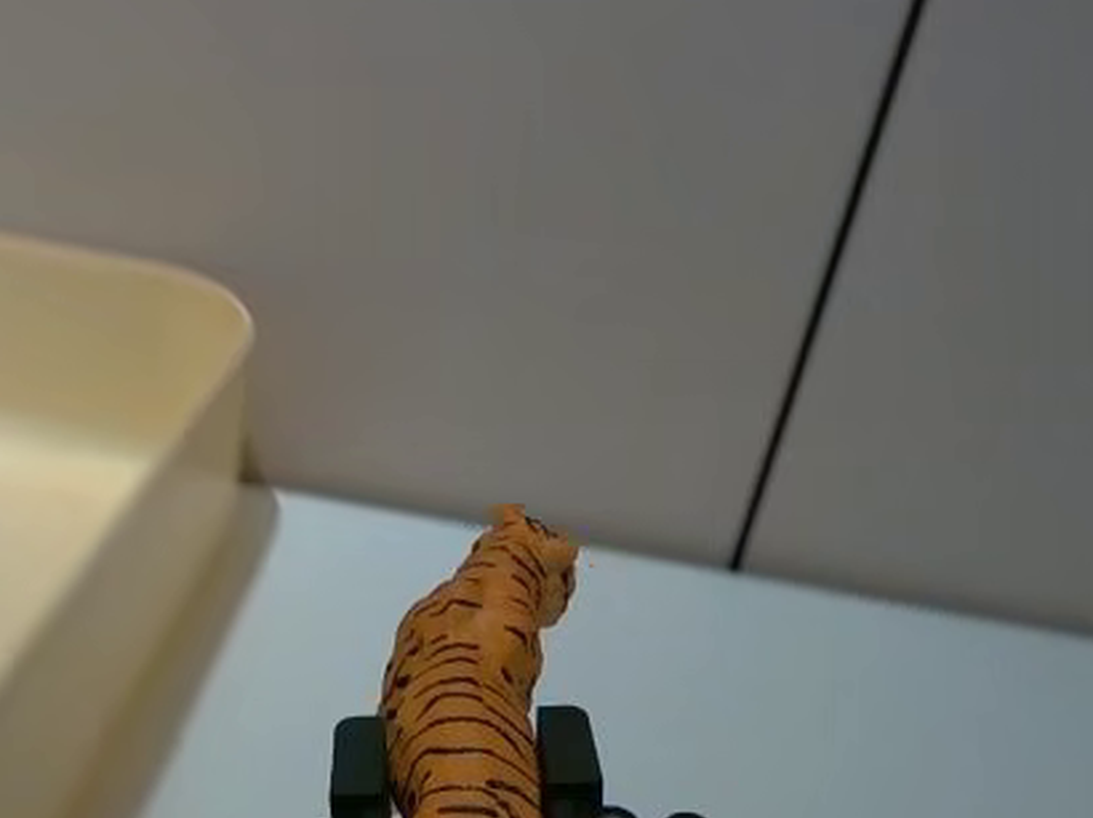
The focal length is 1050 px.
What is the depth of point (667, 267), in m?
0.329
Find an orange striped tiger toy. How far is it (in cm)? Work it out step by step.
Position in the image: (473, 688)
Edges: (385, 730), (534, 740)
Apparent size = √((534 - 385)² + (740 - 730)²) = 149 px
Actual size ≈ 2.3 cm
Distance from the camera = focal length · actual size / apparent size = 1050 · 2.3 / 149 = 16.2 cm
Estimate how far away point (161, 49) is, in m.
0.315
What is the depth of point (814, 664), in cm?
35.2
